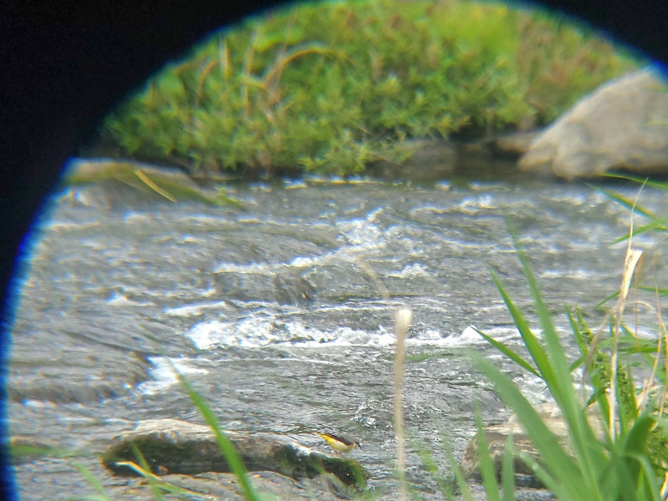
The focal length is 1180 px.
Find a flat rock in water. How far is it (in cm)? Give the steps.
Position in the image: (208, 455)
Endpoints: (113, 443), (364, 470)
Size in the image = sqrt((364 - 113)^2 + (470 - 443)^2) = 252 px
Real size ≈ 82.1 cm
Depth = focal length * real size / size in the image = 1180 * 82.1 / 252 = 384.4 cm
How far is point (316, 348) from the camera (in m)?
5.115
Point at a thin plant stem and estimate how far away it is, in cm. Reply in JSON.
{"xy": [402, 443], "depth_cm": 228.8}
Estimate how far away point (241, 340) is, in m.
5.216
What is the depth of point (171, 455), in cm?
380.1
